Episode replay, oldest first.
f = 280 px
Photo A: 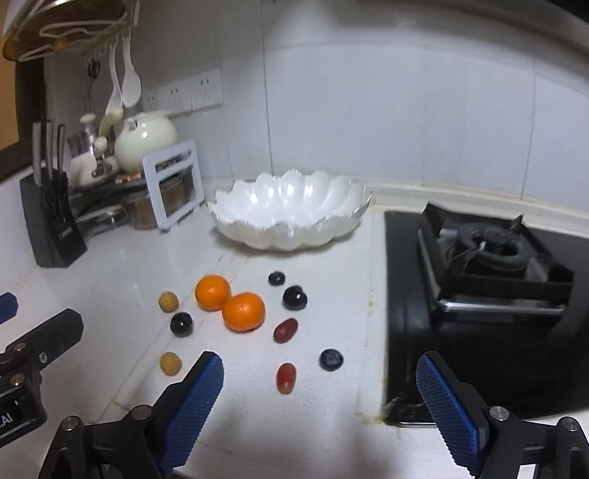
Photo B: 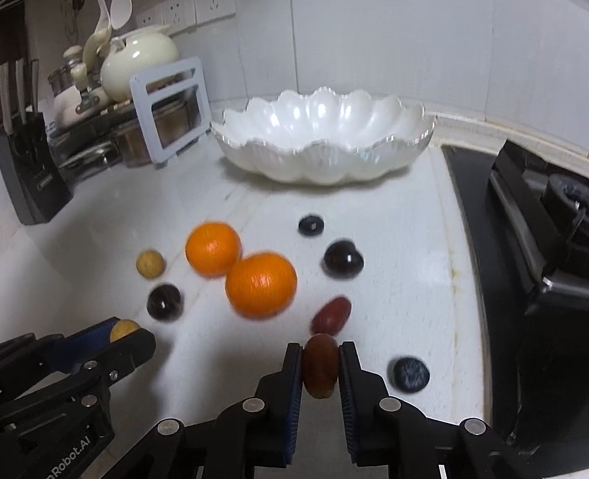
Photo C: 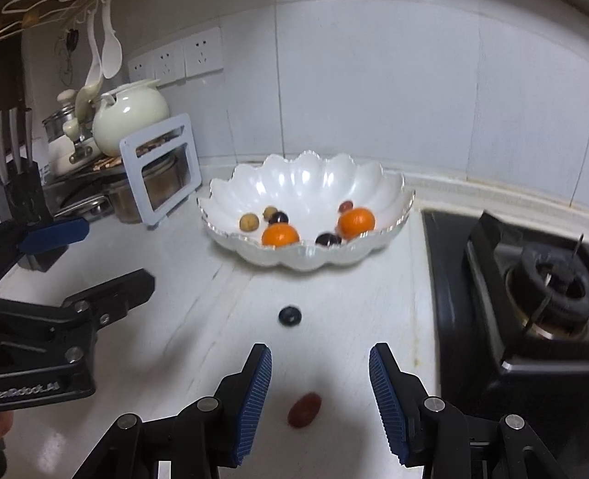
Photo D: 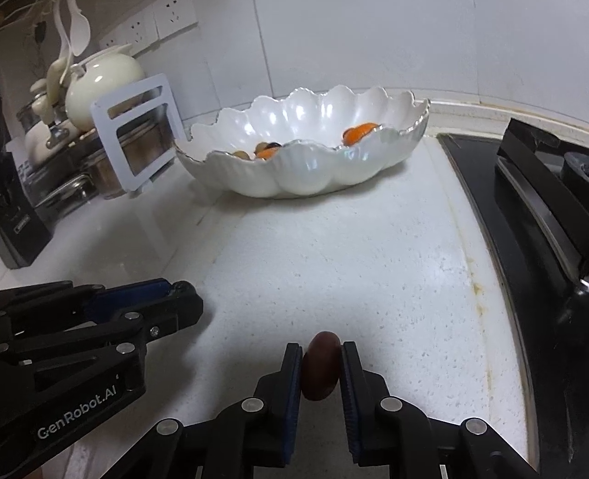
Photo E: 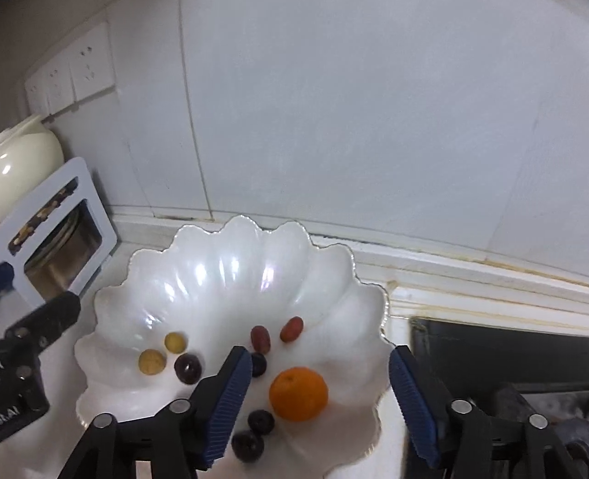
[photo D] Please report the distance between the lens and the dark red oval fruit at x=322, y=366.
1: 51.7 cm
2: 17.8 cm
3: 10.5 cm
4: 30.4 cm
3
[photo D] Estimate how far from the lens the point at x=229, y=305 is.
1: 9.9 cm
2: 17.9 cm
2
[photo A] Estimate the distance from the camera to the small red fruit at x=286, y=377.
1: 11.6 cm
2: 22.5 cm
2
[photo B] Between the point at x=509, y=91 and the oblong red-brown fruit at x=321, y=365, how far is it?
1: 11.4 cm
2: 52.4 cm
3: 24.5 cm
2
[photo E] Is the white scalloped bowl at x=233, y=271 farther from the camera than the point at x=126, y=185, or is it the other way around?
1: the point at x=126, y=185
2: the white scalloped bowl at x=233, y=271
1
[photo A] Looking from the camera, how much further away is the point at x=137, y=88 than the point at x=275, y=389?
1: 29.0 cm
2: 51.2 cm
1
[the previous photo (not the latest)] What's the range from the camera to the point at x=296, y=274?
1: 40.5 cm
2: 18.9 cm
2
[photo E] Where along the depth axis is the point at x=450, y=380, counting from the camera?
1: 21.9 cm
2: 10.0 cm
1
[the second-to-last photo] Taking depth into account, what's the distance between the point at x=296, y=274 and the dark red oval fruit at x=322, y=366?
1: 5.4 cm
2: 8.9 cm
2
